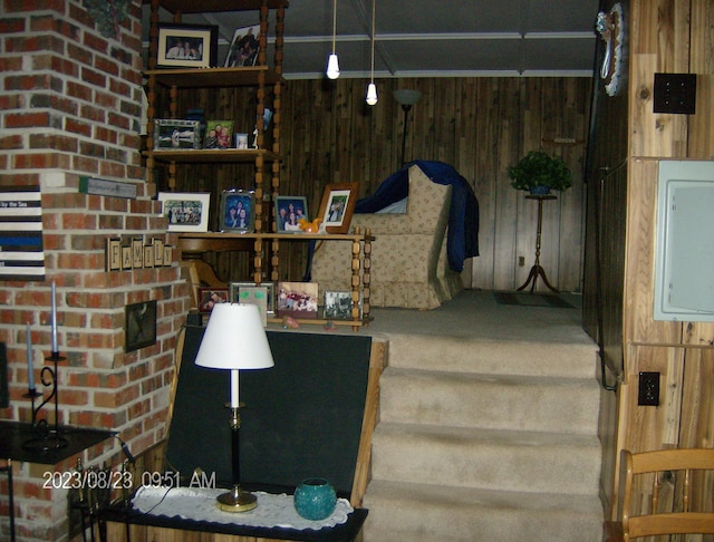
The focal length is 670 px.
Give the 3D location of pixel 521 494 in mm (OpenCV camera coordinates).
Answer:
(716, 973, 2916)

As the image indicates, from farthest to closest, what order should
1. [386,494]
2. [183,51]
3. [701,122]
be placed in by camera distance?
[183,51] > [386,494] > [701,122]

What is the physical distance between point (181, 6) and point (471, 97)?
3.91 metres

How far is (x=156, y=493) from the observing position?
8.77 feet

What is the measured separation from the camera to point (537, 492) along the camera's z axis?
294 cm

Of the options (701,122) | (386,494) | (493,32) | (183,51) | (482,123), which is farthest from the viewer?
(482,123)

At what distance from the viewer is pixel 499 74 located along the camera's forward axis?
720 centimetres

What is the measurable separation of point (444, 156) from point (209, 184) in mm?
2761

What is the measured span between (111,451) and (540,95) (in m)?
5.97

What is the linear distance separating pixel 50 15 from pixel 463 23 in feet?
12.6

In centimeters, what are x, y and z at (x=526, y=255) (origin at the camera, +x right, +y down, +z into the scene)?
(182, -16, 723)

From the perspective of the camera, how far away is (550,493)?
115 inches

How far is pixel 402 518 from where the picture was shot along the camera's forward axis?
9.23ft

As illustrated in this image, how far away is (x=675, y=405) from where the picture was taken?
247 centimetres

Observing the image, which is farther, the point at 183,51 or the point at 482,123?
the point at 482,123

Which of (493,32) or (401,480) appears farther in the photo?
(493,32)

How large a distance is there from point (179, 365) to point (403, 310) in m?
1.94

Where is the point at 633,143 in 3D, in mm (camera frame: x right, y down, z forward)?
(1003, -464, 2436)

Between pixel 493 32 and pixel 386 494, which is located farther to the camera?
pixel 493 32

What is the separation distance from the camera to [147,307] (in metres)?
3.04

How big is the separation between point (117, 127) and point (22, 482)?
1503 mm

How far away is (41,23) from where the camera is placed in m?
2.58

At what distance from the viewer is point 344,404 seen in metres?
3.09
